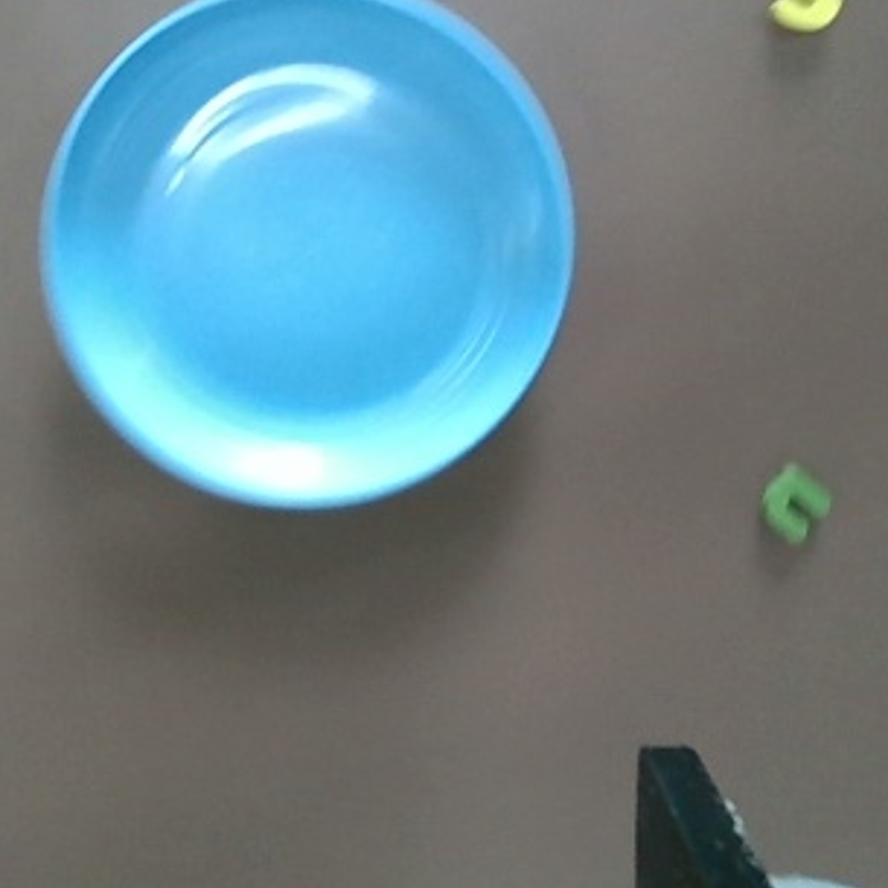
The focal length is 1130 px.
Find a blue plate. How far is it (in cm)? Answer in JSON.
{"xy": [307, 240], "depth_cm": 44.0}
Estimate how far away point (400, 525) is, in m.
0.470
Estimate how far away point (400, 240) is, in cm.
44.2
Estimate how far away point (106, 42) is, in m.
0.429
